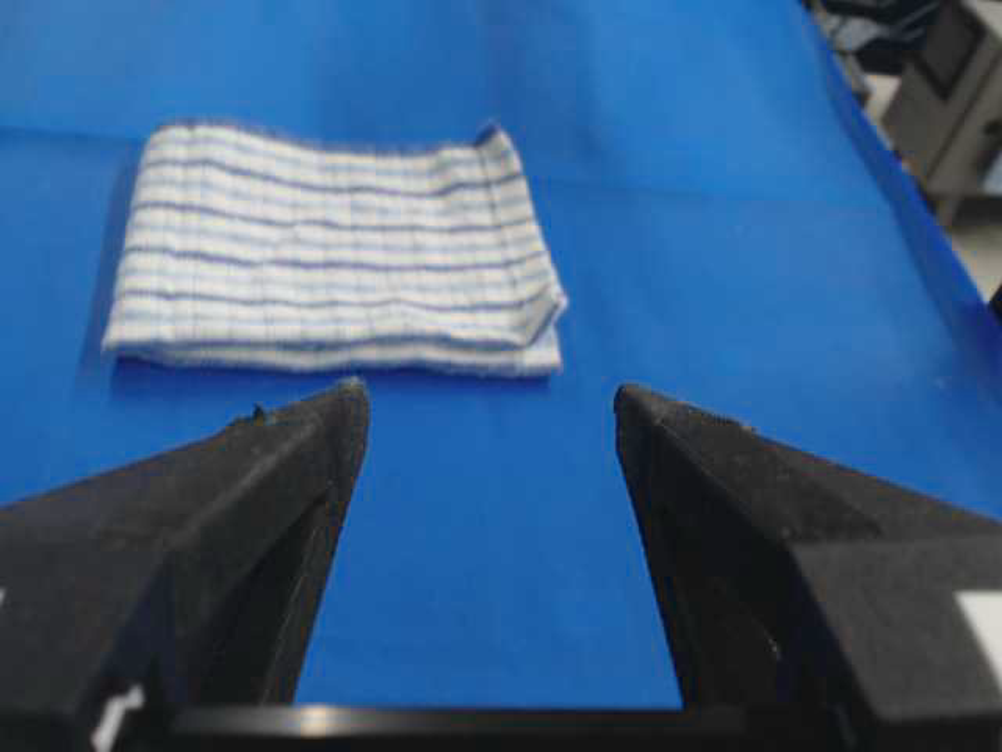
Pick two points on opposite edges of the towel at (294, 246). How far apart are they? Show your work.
Real span: about 18.0 cm
Edges: (125, 242), (548, 254)
Span in the image = sqrt((548 - 125)^2 + (254 - 242)^2) = 423 px
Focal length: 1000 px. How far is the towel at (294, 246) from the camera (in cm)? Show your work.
Distance from the camera = focal length * real span / span in the image = 1000 * 18.0 / 423 = 42.6 cm
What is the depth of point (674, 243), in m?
0.492
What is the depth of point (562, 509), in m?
0.369
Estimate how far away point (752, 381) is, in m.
0.432
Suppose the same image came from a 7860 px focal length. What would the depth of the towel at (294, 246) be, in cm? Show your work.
Distance from the camera = focal length * real span / span in the image = 7860 * 18.0 / 423 = 334.5 cm
